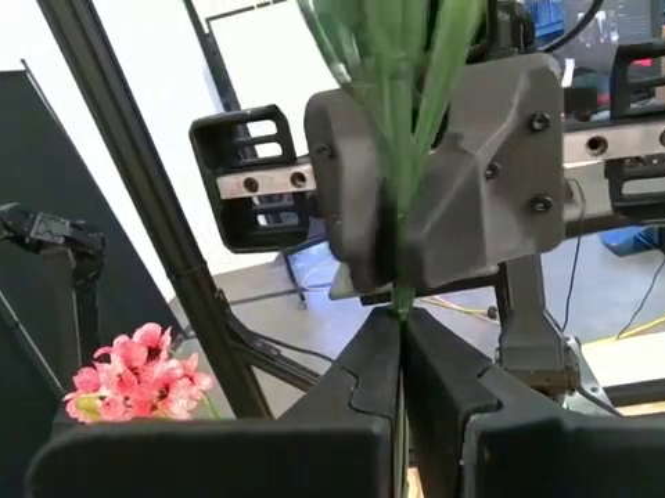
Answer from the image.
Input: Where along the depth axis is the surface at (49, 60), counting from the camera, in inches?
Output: That's 99.9 in.
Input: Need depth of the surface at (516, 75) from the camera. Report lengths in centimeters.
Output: Roughly 12.6 cm from the viewpoint.
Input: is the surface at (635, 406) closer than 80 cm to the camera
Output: yes
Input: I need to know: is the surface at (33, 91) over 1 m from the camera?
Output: yes
